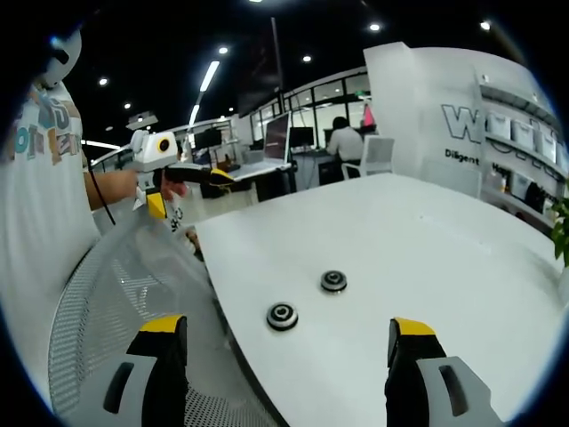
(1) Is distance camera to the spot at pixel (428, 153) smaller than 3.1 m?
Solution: yes
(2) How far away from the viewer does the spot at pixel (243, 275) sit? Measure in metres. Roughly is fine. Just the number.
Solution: 0.34
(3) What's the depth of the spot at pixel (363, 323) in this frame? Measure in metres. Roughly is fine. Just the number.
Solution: 0.22
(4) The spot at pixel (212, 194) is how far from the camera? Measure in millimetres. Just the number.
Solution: 3210
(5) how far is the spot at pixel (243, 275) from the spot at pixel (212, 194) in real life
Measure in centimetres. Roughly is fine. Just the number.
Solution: 321
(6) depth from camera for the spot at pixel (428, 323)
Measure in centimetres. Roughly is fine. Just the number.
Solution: 19
